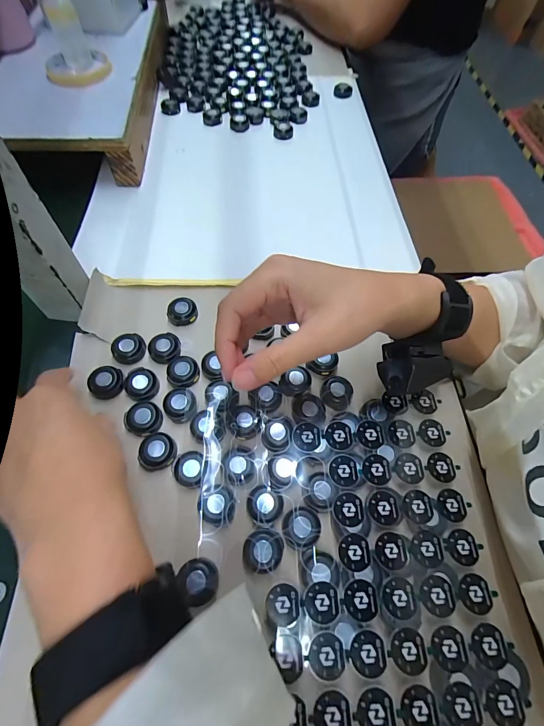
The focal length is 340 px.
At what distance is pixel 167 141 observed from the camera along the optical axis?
1.739ft

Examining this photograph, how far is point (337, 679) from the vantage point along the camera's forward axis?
21.4cm

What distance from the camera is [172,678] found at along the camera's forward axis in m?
0.126

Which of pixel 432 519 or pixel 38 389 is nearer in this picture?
pixel 38 389

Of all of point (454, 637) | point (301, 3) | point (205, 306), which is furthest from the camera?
point (301, 3)

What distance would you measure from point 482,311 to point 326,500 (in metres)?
0.200

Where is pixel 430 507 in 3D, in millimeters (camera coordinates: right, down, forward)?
(124, 113, 263)

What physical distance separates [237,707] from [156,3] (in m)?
0.888

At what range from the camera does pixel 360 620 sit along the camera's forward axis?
229mm

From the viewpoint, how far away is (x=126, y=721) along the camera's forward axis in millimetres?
114

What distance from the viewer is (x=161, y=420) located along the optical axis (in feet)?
0.970

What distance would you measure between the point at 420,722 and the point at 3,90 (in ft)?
2.926

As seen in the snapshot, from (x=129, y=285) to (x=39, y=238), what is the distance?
10.8cm

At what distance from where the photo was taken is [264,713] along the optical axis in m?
0.135

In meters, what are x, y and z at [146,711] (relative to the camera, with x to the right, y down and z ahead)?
(-0.043, 0.120, 0.116)

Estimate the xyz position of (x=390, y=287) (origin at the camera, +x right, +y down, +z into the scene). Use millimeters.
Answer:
(77, -50, 220)

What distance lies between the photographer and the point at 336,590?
0.777 ft

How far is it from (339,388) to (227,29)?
2.527 ft

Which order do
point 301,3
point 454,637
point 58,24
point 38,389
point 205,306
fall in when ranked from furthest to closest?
point 301,3, point 58,24, point 205,306, point 454,637, point 38,389

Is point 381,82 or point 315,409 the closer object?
point 315,409

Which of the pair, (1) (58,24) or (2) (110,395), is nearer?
(2) (110,395)

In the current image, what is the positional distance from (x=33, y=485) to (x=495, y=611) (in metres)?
0.304

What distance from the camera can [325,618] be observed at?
228 mm
